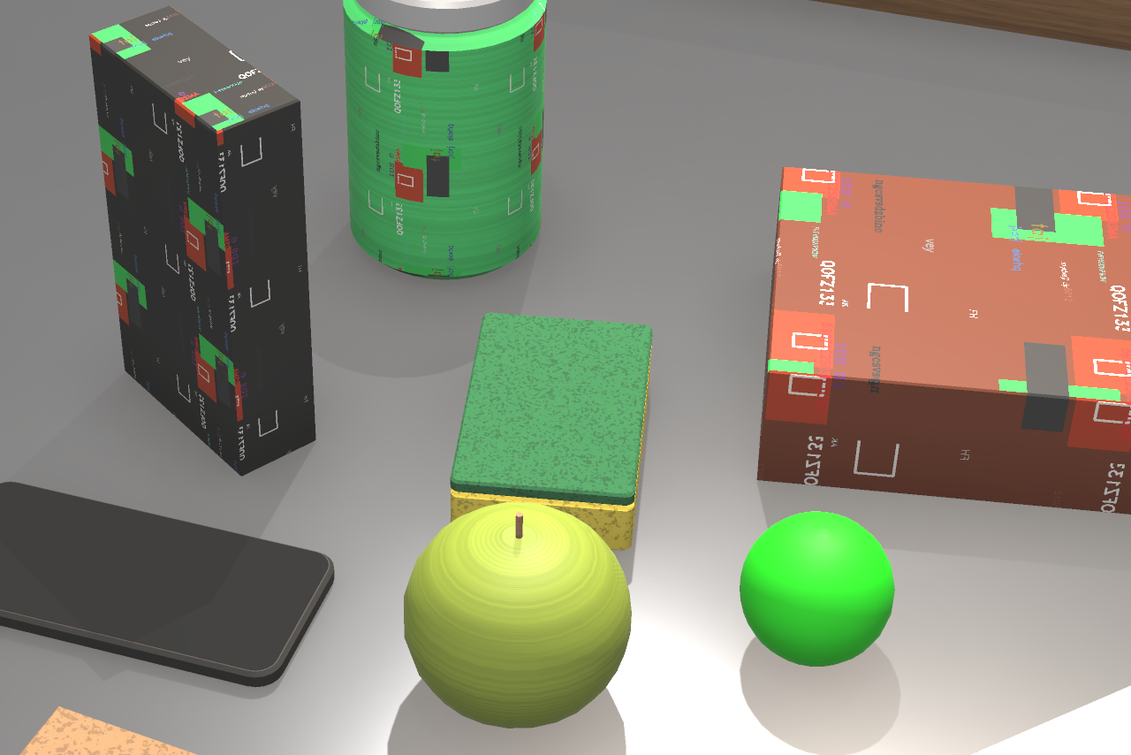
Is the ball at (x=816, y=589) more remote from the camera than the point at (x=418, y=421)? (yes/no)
no
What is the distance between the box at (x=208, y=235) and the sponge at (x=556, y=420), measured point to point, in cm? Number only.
15.7
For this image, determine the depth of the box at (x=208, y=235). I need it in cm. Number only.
92.5
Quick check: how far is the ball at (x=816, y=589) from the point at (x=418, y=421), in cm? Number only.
21.5
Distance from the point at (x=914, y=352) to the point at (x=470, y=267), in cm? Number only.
21.8
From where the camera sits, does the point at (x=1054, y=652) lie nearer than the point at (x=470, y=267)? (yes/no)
yes
